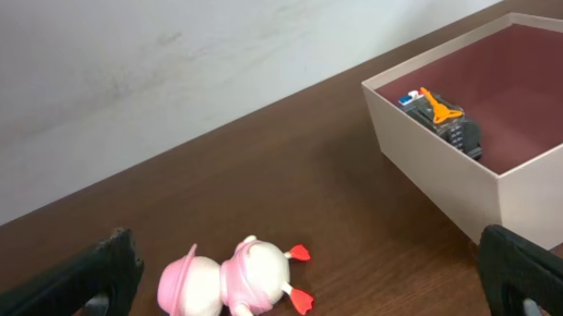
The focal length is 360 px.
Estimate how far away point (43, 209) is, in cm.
58.9
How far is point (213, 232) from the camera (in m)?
0.392
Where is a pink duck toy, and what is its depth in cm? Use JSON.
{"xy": [243, 284], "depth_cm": 26.9}
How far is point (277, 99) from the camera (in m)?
0.644
